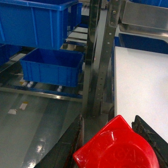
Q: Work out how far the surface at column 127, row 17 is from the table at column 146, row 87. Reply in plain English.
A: The estimated distance from the table at column 146, row 87 to the surface at column 127, row 17 is 0.271 metres.
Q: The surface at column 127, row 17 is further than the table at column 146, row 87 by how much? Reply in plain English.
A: The front-to-back separation from the table at column 146, row 87 back to the surface at column 127, row 17 is 0.078 metres.
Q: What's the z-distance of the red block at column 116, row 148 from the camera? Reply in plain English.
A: The scene depth at the red block at column 116, row 148 is 0.061 metres.
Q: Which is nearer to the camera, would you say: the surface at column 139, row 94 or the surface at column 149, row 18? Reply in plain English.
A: Between the surface at column 139, row 94 and the surface at column 149, row 18, the one that comes first in depth is the surface at column 139, row 94.
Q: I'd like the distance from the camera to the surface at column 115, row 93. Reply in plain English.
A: In this image, the depth of the surface at column 115, row 93 is roughly 0.400 metres.
